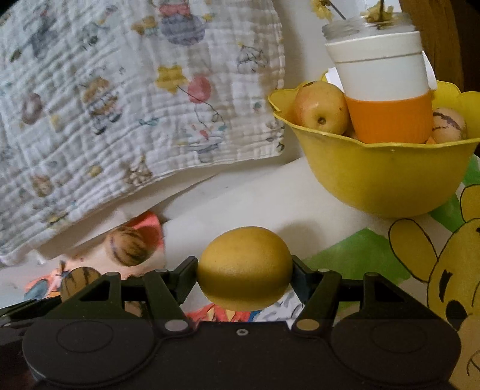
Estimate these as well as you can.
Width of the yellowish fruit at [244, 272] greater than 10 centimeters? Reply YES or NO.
NO.
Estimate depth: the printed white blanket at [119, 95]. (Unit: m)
0.172 meters.
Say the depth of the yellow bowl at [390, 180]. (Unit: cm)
12.3 centimeters.
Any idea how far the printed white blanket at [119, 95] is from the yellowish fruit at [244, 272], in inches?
7.6 inches.
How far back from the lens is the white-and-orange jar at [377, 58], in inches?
4.1 inches.
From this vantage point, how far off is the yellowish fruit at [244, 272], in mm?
113 millimeters.
